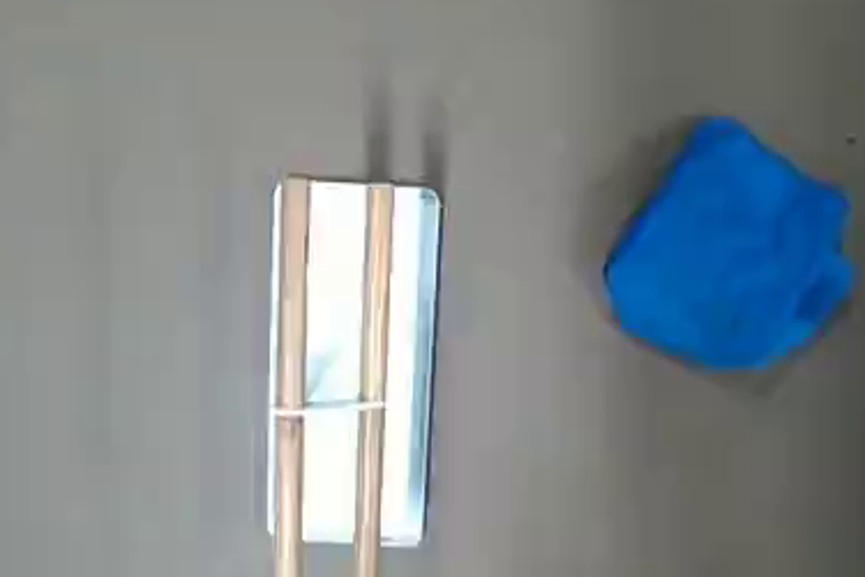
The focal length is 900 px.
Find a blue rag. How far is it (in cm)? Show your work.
Location: (727, 273)
Opposite edges: (677, 354), (798, 169)
Size in pixels = sqrt((798 - 677)^2 + (354 - 169)^2) = 221 px
True size ≈ 14.0 cm
Distance from the camera = focal length * true size / size in pixels = 900 * 14.0 / 221 = 57.0 cm
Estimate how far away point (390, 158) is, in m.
0.577
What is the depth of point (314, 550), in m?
0.613
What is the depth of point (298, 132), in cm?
57.5
